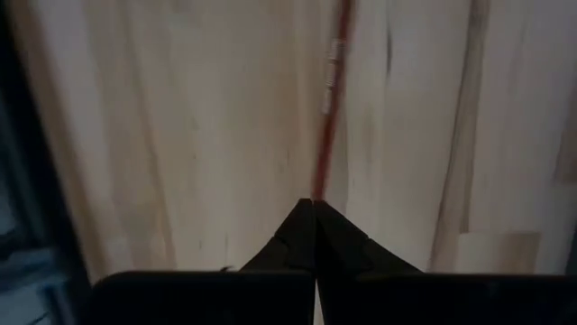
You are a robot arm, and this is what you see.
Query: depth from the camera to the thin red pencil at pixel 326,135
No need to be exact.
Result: 162 millimetres
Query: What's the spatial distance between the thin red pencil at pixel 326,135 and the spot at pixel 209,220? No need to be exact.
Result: 89 millimetres
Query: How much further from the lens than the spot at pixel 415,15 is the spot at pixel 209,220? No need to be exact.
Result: 40 millimetres
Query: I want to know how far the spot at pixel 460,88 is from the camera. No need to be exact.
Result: 150 millimetres
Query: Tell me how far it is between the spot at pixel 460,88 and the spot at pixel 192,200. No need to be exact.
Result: 163 millimetres
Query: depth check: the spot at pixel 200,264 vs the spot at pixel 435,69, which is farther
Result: the spot at pixel 200,264
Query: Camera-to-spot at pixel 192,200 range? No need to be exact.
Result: 179 millimetres
